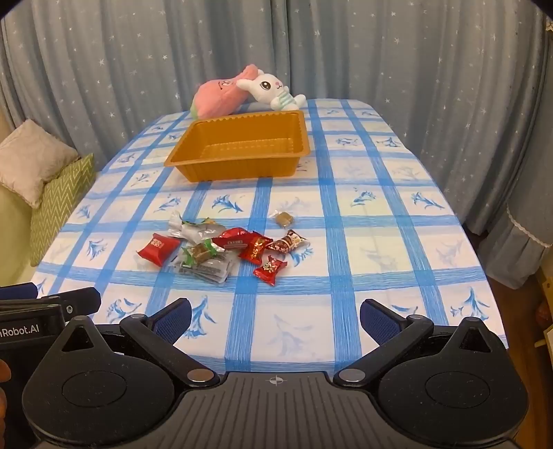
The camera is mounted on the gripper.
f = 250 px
Estimate the distance that separates the curtain at (415, 52) and pixel (392, 327). Give it in m.
Answer:
Approximately 1.010 m.
Of pixel (316, 44) and pixel (324, 323), which one is farther from the camera?
Answer:
Pixel (316, 44).
Find the difference in distance from the camera, the curtain at (415, 52) versus pixel (281, 290). Give it in m.
Answer:
Approximately 0.341 m.
How far does pixel (193, 103) lie from the point of view of this shot (m)?
Answer:
Approximately 0.674 m.
From the camera, how far is pixel (420, 53) (m)?
Answer:
Approximately 0.657 m.
depth check: pixel (458, 213) vs pixel (392, 327), which is farther
Answer:
Pixel (458, 213).
Could you work out the distance between pixel (458, 213) and pixel (193, 103) (m)?
Answer:
Approximately 1.329 m.
